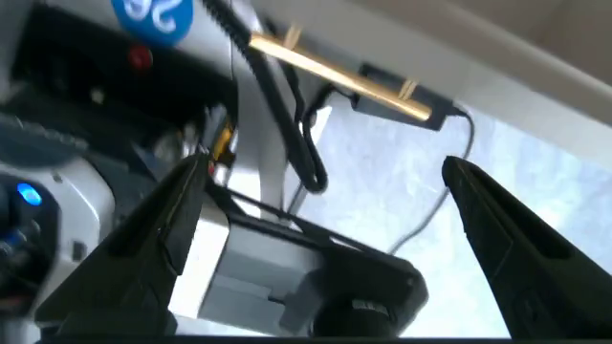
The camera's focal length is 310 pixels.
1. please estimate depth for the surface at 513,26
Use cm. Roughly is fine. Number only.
28
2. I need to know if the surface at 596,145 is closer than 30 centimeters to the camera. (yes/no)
yes
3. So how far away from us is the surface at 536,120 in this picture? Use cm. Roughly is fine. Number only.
14
